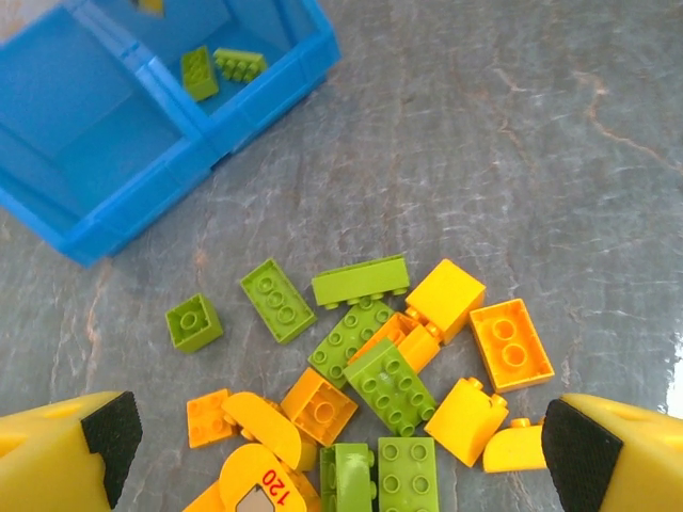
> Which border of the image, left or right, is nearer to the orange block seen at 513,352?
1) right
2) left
1) right
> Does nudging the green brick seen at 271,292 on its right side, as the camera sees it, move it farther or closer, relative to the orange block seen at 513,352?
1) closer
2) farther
2) farther
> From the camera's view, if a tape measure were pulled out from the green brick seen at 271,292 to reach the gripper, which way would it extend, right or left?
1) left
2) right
2) right
